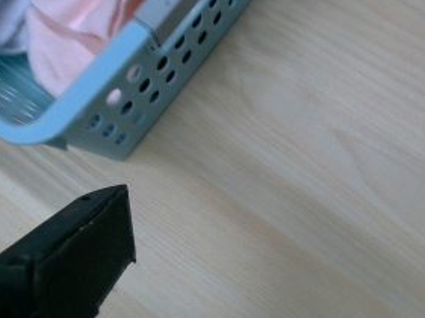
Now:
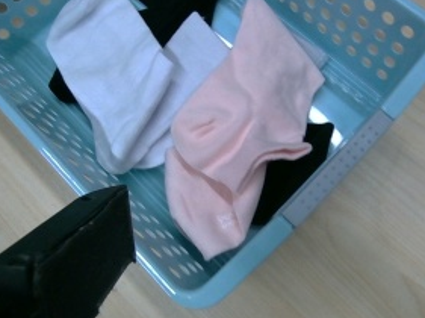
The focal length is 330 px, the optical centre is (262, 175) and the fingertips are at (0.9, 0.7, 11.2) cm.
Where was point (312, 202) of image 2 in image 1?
out of view
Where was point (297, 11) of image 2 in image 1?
out of view
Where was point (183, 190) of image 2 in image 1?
[47, 49]
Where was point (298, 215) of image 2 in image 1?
[155, 13]
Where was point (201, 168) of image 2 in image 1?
[67, 22]
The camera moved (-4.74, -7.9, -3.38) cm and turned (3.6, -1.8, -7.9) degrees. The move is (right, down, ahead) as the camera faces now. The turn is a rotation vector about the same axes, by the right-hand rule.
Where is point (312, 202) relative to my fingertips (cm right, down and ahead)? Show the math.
Same point in image 1: out of view, so can't triangulate
Estimated depth ≈ 16.7 cm
Right of the camera = (x − centre x) × depth / focal length = (312 − 262) × 16.7 / 330 = 2.5 cm
Down from the camera = (y − centre y) × depth / focal length = (202 − 175) × 16.7 / 330 = 1.4 cm
Offset = (right, down, depth) − fingertips = (2.5, 1.4, 16.7) − (0.9, 0.7, 11.2) = (1.6, 0.7, 5.5) cm
Would closing now pinch that exact spot? no
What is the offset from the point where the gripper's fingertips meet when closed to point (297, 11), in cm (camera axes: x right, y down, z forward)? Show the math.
Same point in image 1: out of view, so can't triangulate
Estimated depth ≈ 26.4 cm
Right of the camera = (x − centre x) × depth / focal length = (297 − 262) × 26.4 / 330 = 2.8 cm
Down from the camera = (y − centre y) × depth / focal length = (11 − 175) × 26.4 / 330 = -13.1 cm
Offset = (right, down, depth) − fingertips = (2.8, -13.1, 26.4) − (0.9, 0.7, 11.2) = (1.9, -13.8, 15.2) cm
Would closing now pinch that exact spot? no
